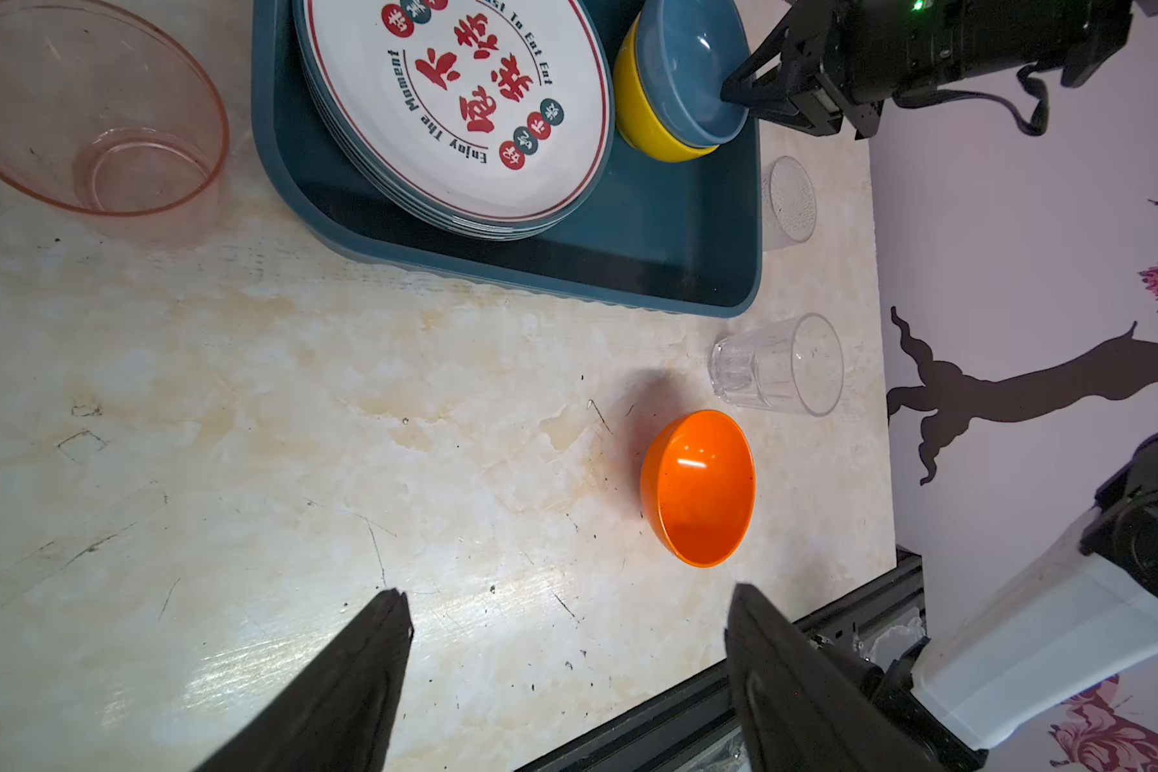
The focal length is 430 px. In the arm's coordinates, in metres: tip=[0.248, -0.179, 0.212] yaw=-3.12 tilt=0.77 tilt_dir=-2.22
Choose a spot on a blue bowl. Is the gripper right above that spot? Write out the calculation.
Blue bowl: pixel (692, 46)
Where the gripper would land: (388, 490)
Offset right in the picture ~ 0.193 m
Offset up in the picture ~ 0.305 m
Picture right, in the arm's axes = (cos(yaw), sin(yaw)) = (cos(-3.12), sin(-3.12)) = (-1.000, -0.022)
Picture up, in the arm's axes = (-sin(yaw), cos(yaw)) = (0.022, -1.000)
Move = offset right * picture right + offset up * picture up = 0.193 * (-1.000, -0.022) + 0.305 * (0.022, -1.000) = (-0.186, -0.309) m
New position = tip + move = (0.248, -0.179) + (-0.186, -0.309) = (0.062, -0.488) m
Distance to move = sqrt((-0.186)**2 + (-0.309)**2) = 0.361 m
Lined up (within 0.02 m)? 0.361 >= 0.02, so no
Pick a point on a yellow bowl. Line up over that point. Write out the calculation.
Yellow bowl: pixel (641, 127)
Where the gripper would land: (388, 490)
Offset right in the picture ~ 0.162 m
Offset up in the picture ~ 0.248 m
Picture right, in the arm's axes = (cos(yaw), sin(yaw)) = (cos(-3.12), sin(-3.12)) = (-1.000, -0.022)
Picture up, in the arm's axes = (-sin(yaw), cos(yaw)) = (0.022, -1.000)
Move = offset right * picture right + offset up * picture up = 0.162 * (-1.000, -0.022) + 0.248 * (0.022, -1.000) = (-0.157, -0.252) m
New position = tip + move = (0.248, -0.179) + (-0.157, -0.252) = (0.091, -0.431) m
Distance to move = sqrt((-0.157)**2 + (-0.252)**2) = 0.297 m
Lined up before the move (within 0.02 m)? 0.297 >= 0.02, so no
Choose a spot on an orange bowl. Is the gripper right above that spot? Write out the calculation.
Orange bowl: pixel (696, 478)
Where the gripper would land: (388, 490)
Offset right in the picture ~ 0.252 m
Offset up in the picture ~ -0.008 m (as if seen from straight overhead; perspective puts the point's pixel above the landing spot)
Picture right, in the arm's axes = (cos(yaw), sin(yaw)) = (cos(-3.12), sin(-3.12)) = (-1.000, -0.022)
Picture up, in the arm's axes = (-sin(yaw), cos(yaw)) = (0.022, -1.000)
Move = offset right * picture right + offset up * picture up = 0.252 * (-1.000, -0.022) + (-0.008) * (0.022, -1.000) = (-0.252, 0.002) m
New position = tip + move = (0.248, -0.179) + (-0.252, 0.002) = (-0.004, -0.177) m
Distance to move = sqrt((-0.252)**2 + 0.002**2) = 0.252 m
Lined up (within 0.02 m)? 0.252 >= 0.02, so no
